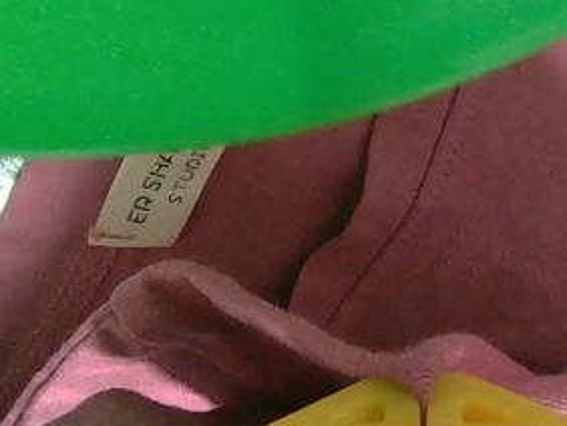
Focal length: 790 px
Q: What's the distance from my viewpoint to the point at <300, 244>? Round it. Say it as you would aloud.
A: eighteen centimetres
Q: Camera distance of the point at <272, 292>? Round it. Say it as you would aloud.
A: eighteen centimetres
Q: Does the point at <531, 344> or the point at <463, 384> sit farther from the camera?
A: the point at <531, 344>
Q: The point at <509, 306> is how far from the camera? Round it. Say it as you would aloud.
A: twenty centimetres
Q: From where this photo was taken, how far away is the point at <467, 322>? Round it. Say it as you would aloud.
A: twenty centimetres
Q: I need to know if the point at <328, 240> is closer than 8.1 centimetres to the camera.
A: no
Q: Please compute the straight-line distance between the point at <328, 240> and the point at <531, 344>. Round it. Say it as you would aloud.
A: seven centimetres
